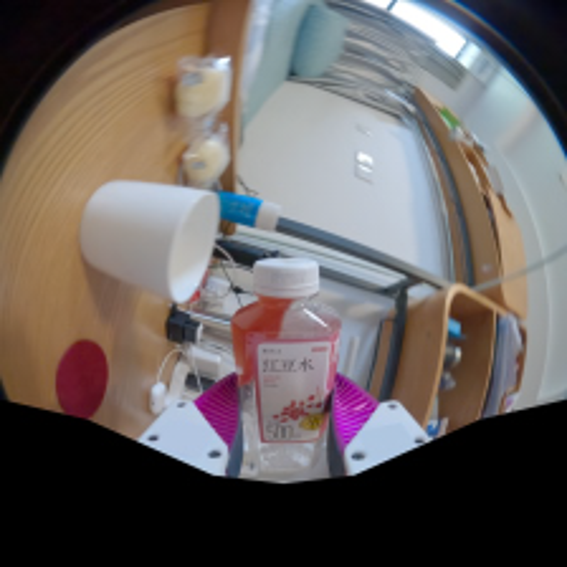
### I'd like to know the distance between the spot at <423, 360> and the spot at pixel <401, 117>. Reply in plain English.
157.6 centimetres

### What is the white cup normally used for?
It is normally used for holding beverages to drink.

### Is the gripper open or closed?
Closed around a bottle.

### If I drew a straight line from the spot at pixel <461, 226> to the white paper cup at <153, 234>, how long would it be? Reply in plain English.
Around 105.2 centimetres.

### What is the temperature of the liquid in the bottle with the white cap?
The temperature of the liquid cannot be determined from the photo.

